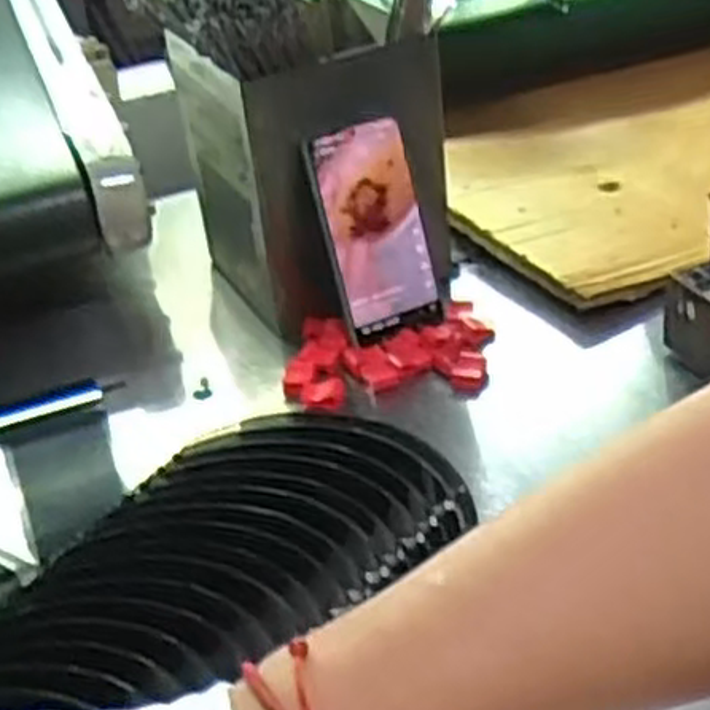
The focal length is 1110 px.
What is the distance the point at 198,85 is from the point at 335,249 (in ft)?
0.739

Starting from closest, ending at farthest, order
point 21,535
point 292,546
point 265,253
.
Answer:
point 292,546 → point 21,535 → point 265,253

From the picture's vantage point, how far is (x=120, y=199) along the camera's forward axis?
2.737 feet

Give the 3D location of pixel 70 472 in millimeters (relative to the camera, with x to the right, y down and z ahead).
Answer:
(-181, 74, 710)

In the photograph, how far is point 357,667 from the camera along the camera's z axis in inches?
12.53

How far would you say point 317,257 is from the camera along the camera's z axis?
78.8 cm

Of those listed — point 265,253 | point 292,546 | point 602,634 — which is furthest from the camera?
point 265,253

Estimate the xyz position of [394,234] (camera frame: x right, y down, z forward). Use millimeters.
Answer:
(28, -85, 782)

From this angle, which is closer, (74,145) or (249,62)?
(249,62)

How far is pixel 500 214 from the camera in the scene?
2.973ft

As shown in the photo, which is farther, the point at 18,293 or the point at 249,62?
the point at 18,293

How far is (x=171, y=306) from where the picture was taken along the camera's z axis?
37.68 inches

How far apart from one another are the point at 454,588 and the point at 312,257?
1.614 ft

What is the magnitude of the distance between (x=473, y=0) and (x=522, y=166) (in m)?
0.176

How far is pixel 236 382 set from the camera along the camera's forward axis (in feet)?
2.662

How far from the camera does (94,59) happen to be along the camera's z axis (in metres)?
0.935

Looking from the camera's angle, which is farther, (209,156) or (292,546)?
(209,156)

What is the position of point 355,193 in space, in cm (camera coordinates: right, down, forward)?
(0.1, -11.2, 76.2)

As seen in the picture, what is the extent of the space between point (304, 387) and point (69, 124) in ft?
1.058

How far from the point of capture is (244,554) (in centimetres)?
54.9

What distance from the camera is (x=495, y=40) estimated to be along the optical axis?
1.093 metres

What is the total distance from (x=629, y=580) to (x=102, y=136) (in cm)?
65.5

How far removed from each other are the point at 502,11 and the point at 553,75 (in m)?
0.098
